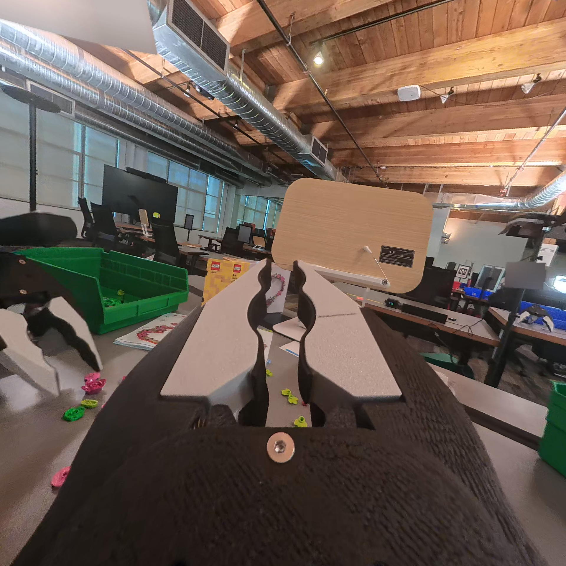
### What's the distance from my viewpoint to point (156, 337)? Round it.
42 centimeters

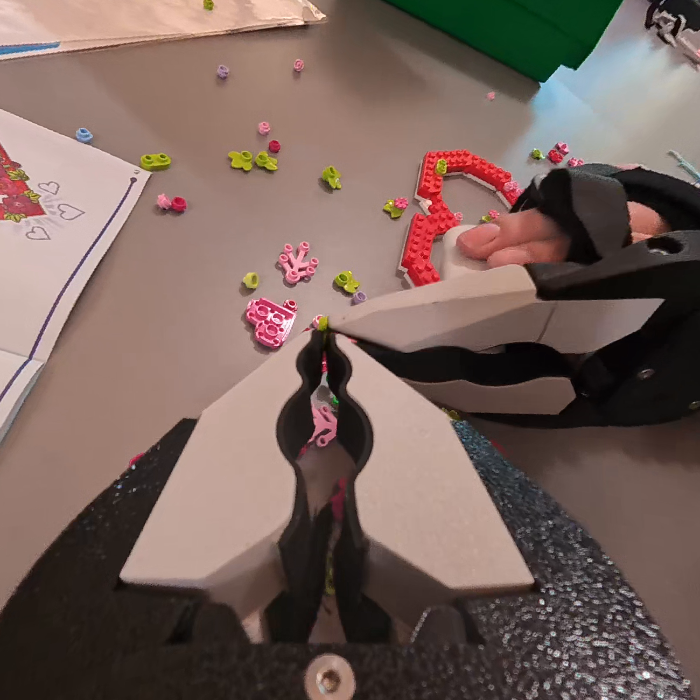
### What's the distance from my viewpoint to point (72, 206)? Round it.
20 centimeters

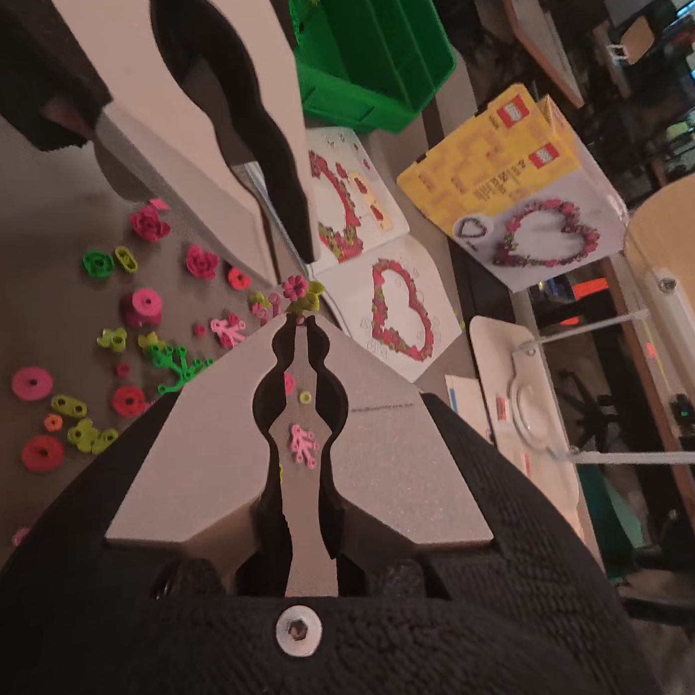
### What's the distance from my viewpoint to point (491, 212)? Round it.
47 centimeters

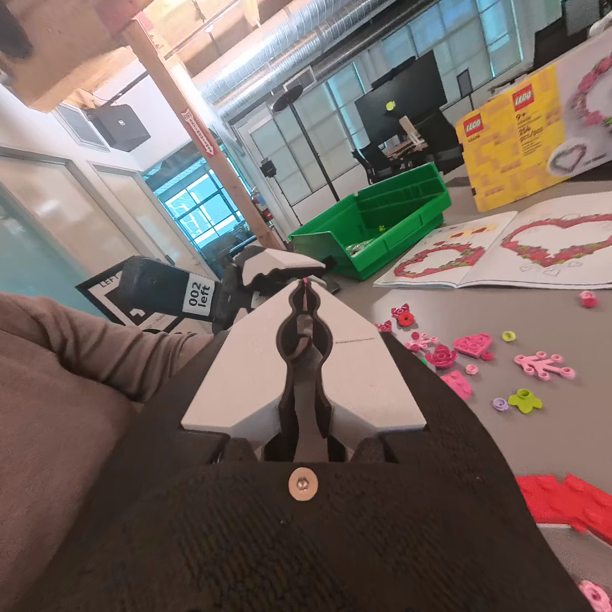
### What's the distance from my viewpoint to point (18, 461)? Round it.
21 centimeters

